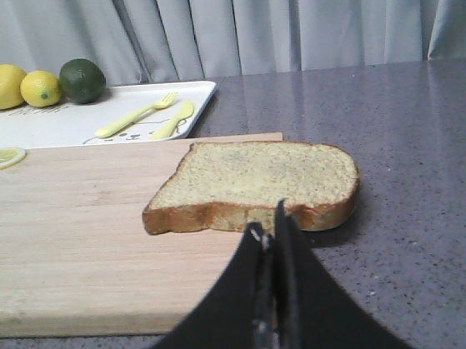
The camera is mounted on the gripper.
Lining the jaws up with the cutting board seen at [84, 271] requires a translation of 110 millimeters left and 89 millimeters down.
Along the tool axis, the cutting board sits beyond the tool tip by 104 millimeters.
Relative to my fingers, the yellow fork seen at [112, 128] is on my left.
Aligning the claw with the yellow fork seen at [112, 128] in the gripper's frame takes 194 millimeters left and 95 millimeters down.
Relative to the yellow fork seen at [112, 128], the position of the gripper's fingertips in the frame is lower.
